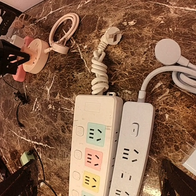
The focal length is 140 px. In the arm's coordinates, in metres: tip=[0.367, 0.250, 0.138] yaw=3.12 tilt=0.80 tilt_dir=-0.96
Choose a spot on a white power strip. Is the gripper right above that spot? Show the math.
White power strip: pixel (93, 143)
Where the gripper would land: (136, 147)
Error right in the image ≈ -0.068 m
Error up in the image ≈ 0.002 m
Image right, in the arm's axes = (cos(yaw), sin(yaw)) = (cos(3.12), sin(3.12)) = (-1.000, 0.022)
Image up, in the arm's axes = (-sin(yaw), cos(yaw)) = (-0.022, -1.000)
Move = error right × image right + error up × image up = -0.068 × (-1.000, 0.022) + 0.002 × (-0.022, -1.000) = (0.068, -0.003) m
Goal = tip + move = (0.367, 0.250) + (0.068, -0.003) = (0.435, 0.247) m
Distance to move = √(0.068² + (-0.003)²) = 0.068 m
Lined up (within 0.02 m)? 0.068 ≥ 0.02, so no
